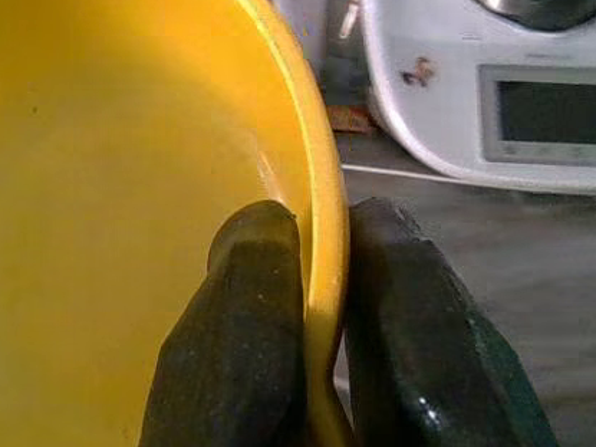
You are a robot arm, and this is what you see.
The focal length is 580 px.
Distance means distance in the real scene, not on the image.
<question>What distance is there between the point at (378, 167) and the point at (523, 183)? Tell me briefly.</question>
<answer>Roughly 123 millimeters.</answer>
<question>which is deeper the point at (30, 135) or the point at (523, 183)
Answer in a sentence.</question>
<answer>The point at (523, 183), it's more distant.</answer>
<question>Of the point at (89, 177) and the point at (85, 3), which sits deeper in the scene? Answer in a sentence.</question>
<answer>The point at (89, 177) is more distant.</answer>
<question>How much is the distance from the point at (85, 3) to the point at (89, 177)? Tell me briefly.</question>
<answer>Around 41 millimeters, point to point.</answer>
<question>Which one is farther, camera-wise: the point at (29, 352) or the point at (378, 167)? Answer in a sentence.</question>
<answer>The point at (378, 167), it's more distant.</answer>
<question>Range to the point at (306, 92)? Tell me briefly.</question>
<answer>Approximately 80 millimeters.</answer>
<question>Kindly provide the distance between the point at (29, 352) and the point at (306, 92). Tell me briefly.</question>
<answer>Best guess: 98 millimeters.</answer>
